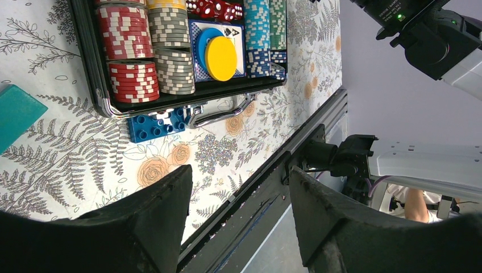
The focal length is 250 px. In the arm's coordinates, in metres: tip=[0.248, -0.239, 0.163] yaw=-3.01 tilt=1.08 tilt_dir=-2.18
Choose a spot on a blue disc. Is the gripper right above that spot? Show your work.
Blue disc: pixel (211, 32)
Going straight down, the gripper lands at: (120, 141)
Offset right in the picture ≈ 0.092 m
Offset up in the picture ≈ 0.115 m
Picture right, in the arm's axes = (cos(yaw), sin(yaw)) = (cos(-3.01), sin(-3.01)) = (-0.991, -0.131)
Picture up, in the arm's axes = (-sin(yaw), cos(yaw)) = (0.131, -0.991)
Move = offset right × picture right + offset up × picture up = 0.092 × (-0.991, -0.131) + 0.115 × (0.131, -0.991) = (-0.076, -0.126) m
New position = tip + move = (0.248, -0.239) + (-0.076, -0.126) = (0.172, -0.365) m
Distance to move = √((-0.076)² + (-0.126)²) = 0.147 m
Lined up (within 0.02 m)? 0.147 ≥ 0.02, so no
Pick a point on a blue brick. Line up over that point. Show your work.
Blue brick: pixel (148, 129)
Going straight down, the gripper lands at: (120, 141)
Offset right in the picture ≈ 0.025 m
Offset up in the picture ≈ 0.011 m
Picture right, in the arm's axes = (cos(yaw), sin(yaw)) = (cos(-3.01), sin(-3.01)) = (-0.991, -0.131)
Picture up, in the arm's axes = (-sin(yaw), cos(yaw)) = (0.131, -0.991)
Move = offset right × picture right + offset up × picture up = 0.025 × (-0.991, -0.131) + 0.011 × (0.131, -0.991) = (-0.023, -0.014) m
New position = tip + move = (0.248, -0.239) + (-0.023, -0.014) = (0.225, -0.253) m
Distance to move = √((-0.023)² + (-0.014)²) = 0.027 m
Already lined up (within 0.02 m)? 0.027 ≥ 0.02, so no
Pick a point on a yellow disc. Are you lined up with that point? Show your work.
Yellow disc: pixel (221, 57)
Going straight down, the gripper lands at: (120, 141)
Offset right in the picture ≈ 0.103 m
Offset up in the picture ≈ 0.089 m
Picture right, in the arm's axes = (cos(yaw), sin(yaw)) = (cos(-3.01), sin(-3.01)) = (-0.991, -0.131)
Picture up, in the arm's axes = (-sin(yaw), cos(yaw)) = (0.131, -0.991)
Move = offset right × picture right + offset up × picture up = 0.103 × (-0.991, -0.131) + 0.089 × (0.131, -0.991) = (-0.090, -0.102) m
New position = tip + move = (0.248, -0.239) + (-0.090, -0.102) = (0.158, -0.341) m
Distance to move = √((-0.090)² + (-0.102)²) = 0.136 m
Lined up (within 0.02 m)? 0.136 ≥ 0.02, so no
